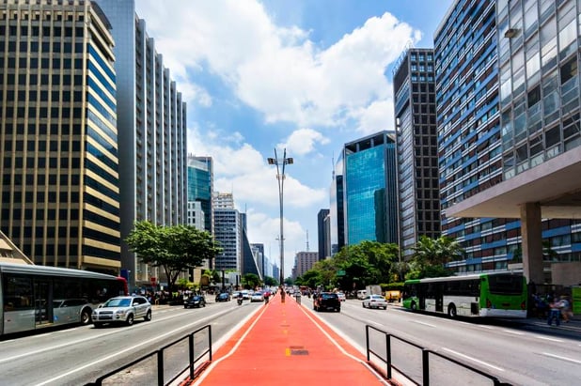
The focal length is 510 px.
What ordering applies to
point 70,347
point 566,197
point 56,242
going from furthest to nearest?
point 56,242 → point 566,197 → point 70,347

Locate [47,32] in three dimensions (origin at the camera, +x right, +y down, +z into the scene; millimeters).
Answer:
(-36579, -24198, 76125)

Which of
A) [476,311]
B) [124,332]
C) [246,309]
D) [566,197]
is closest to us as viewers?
[124,332]

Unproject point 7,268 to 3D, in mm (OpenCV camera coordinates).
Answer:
(-12525, 3334, 22422)

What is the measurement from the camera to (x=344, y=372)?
11.0m

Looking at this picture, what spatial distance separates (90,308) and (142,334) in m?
10.0

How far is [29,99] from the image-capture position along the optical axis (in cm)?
7494

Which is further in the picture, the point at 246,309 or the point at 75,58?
the point at 75,58

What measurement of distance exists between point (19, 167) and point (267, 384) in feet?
247

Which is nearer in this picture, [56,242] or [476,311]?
[476,311]

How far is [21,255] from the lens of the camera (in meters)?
50.4

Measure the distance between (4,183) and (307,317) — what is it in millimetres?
59544

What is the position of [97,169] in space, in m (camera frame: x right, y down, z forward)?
(-29.44, -3.58, 77.06)

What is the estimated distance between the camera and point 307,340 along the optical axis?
18.0 meters

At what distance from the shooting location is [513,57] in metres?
36.4

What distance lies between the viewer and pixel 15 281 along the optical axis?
2273 cm

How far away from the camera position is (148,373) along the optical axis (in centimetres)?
755

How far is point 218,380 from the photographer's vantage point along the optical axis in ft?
33.0

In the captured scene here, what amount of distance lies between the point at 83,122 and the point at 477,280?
62.5 m

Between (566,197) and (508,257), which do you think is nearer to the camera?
(566,197)

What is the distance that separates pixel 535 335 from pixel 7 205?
72.0 m

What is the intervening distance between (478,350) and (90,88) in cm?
7224

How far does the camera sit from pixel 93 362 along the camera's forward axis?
46.3 ft
